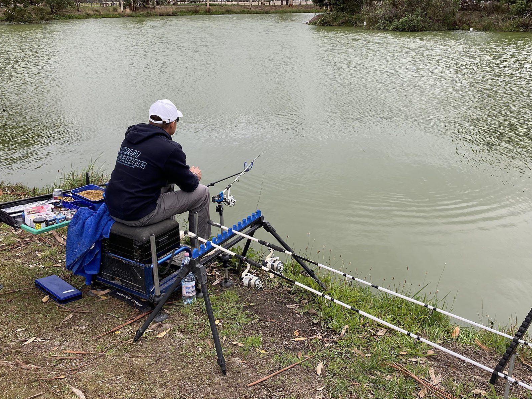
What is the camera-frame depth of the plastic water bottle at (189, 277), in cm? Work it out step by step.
Edges: (188, 256), (189, 304)
Real size across the view: about 35.1 cm
Size in the image = sqrt((189 - 188)^2 + (304 - 256)^2) = 48 px
Focal length: about 410 px
Distance from the camera = focal length * real size / size in the image = 410 * 35.1 / 48 = 299.8 cm
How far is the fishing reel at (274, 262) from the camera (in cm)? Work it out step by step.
Edges: (268, 254), (281, 272)
Real size across the view: about 16.7 cm
Size in the image = sqrt((281 - 268)^2 + (272 - 254)^2) = 22 px
Distance from the camera = focal length * real size / size in the image = 410 * 16.7 / 22 = 311.2 cm
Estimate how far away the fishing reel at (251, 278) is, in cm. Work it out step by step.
Edges: (247, 264), (262, 287)
Real size across the view: about 20.9 cm
Size in the image = sqrt((262 - 247)^2 + (287 - 264)^2) = 27 px
Distance from the camera = focal length * real size / size in the image = 410 * 20.9 / 27 = 317.4 cm
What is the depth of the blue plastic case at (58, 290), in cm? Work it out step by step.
Edges: (34, 280), (81, 297)
Real size across the view: about 38.2 cm
Size in the image = sqrt((81 - 34)^2 + (297 - 280)^2) = 50 px
Distance from the camera = focal length * real size / size in the image = 410 * 38.2 / 50 = 313.2 cm
